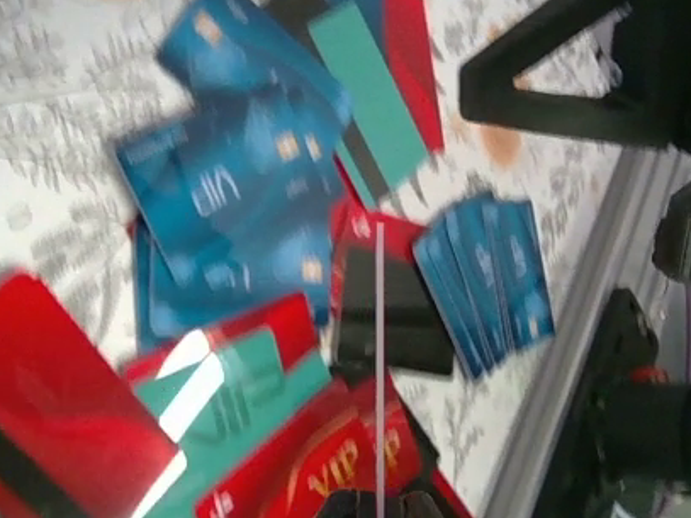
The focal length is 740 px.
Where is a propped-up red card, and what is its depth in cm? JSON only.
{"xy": [7, 394], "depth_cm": 22.2}
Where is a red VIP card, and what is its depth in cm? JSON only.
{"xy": [282, 316], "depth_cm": 30.1}
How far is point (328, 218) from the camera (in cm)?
32.4
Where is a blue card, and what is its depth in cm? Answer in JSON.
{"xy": [432, 245], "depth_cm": 37.4}
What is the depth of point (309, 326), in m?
0.311
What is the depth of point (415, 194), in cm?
37.3
